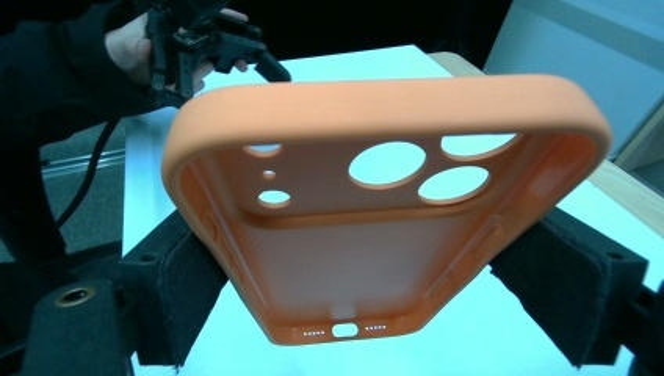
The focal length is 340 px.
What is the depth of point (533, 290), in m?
0.080
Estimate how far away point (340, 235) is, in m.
0.083
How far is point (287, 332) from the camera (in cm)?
17.3
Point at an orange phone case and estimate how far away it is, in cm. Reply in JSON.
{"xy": [376, 212], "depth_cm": 7.9}
